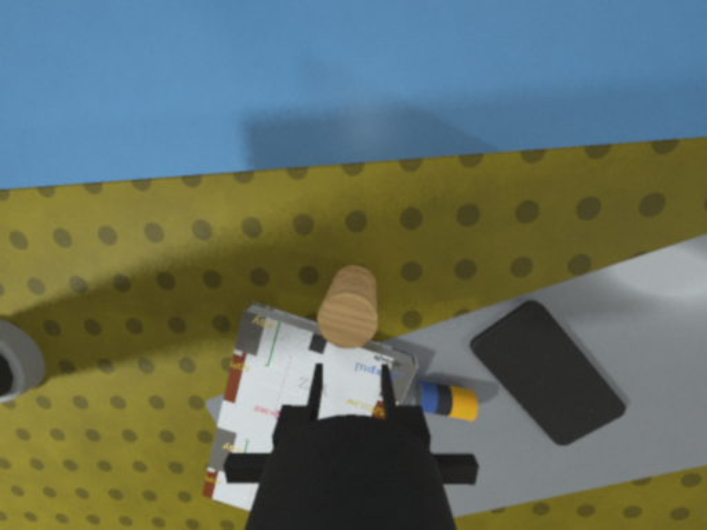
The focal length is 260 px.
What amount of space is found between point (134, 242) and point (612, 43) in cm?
145.2

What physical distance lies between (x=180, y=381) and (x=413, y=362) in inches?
9.61

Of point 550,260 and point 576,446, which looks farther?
point 576,446

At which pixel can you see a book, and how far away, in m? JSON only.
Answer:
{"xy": [285, 377], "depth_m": 0.241}

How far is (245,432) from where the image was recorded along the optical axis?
0.261 meters

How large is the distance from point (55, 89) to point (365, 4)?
125.9 centimetres

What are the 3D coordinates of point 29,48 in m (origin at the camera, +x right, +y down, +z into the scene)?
(-1.262, -0.842, 1.010)

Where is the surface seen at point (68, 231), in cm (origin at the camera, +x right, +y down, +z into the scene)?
(-26.5, -3.1, 24.1)

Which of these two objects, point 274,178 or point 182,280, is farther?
point 182,280

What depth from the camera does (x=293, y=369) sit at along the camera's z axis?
0.239m

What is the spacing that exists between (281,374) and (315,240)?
129 mm

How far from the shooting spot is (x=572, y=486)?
27.3 centimetres

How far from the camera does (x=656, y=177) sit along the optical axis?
0.643 ft

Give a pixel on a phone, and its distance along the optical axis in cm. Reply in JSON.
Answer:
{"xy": [547, 374], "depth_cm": 23.4}

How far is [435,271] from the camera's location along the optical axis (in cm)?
22.6

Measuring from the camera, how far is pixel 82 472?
0.320 metres

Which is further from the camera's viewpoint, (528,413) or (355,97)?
(355,97)

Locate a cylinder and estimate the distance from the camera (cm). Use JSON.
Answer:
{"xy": [350, 308], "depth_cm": 16.1}

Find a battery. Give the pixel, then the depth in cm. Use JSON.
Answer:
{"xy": [446, 400], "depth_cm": 23.0}

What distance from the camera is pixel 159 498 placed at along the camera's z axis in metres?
0.322

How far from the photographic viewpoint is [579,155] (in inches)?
7.71
